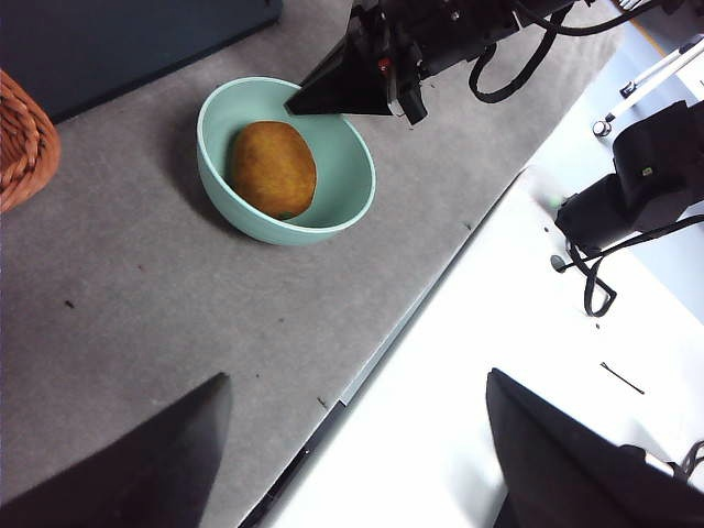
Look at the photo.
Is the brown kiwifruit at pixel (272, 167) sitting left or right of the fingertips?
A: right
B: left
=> B
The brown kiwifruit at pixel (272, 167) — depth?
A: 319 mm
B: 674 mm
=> A
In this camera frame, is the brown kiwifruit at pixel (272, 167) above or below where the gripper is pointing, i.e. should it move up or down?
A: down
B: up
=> B
